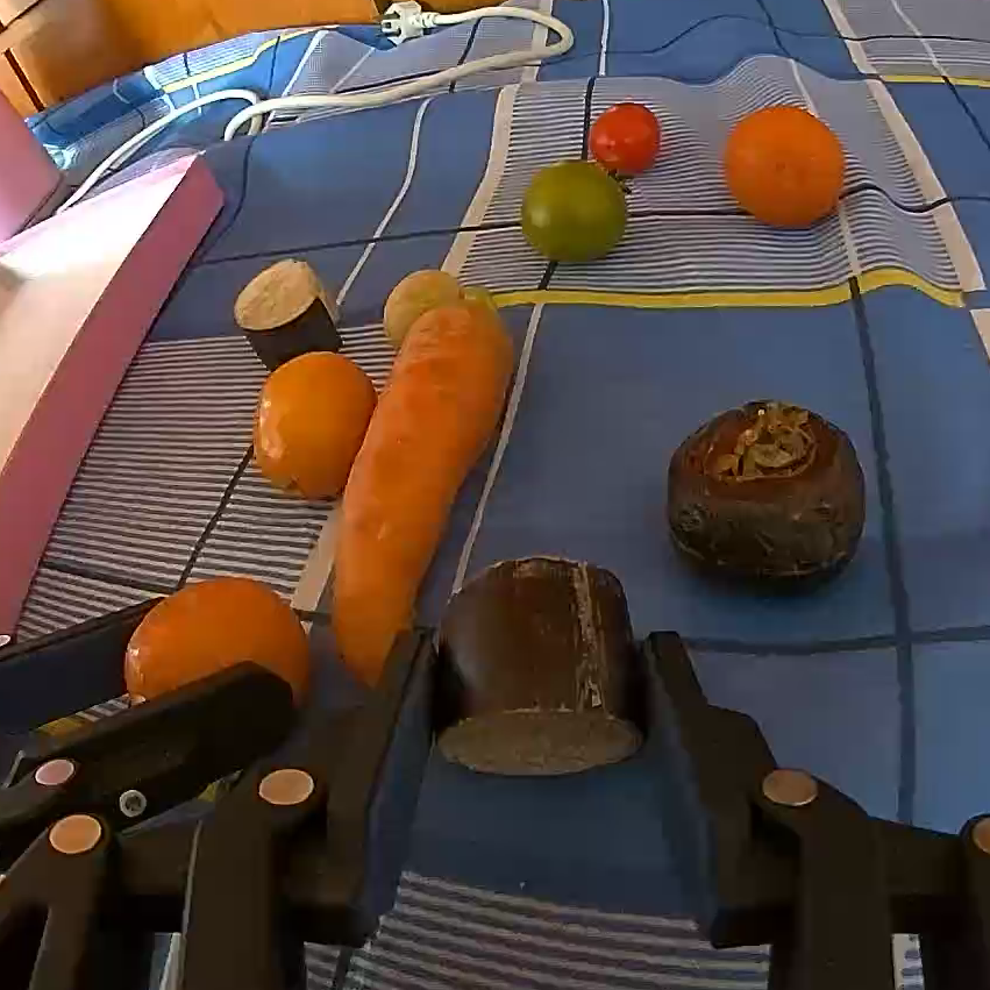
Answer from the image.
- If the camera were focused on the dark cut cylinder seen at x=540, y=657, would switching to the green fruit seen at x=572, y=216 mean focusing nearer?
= no
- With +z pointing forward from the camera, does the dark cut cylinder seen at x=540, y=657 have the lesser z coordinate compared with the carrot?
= yes
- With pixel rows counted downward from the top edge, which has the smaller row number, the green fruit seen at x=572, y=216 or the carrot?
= the green fruit
